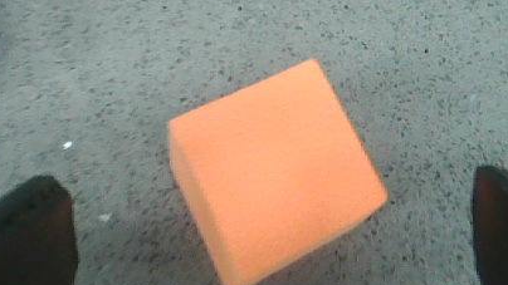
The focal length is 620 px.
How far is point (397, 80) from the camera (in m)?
0.30
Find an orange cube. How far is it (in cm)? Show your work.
Position in the image: (276, 175)
Endpoints: (232, 95), (310, 249)
Span in the image = sqrt((310 - 232)^2 + (249 - 95)^2) = 173 px
True span: about 5.9 cm
Depth = focal length * true span / span in the image = 620 * 5.9 / 173 = 21.1 cm
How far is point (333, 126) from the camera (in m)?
0.22
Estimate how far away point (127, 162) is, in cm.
26.3
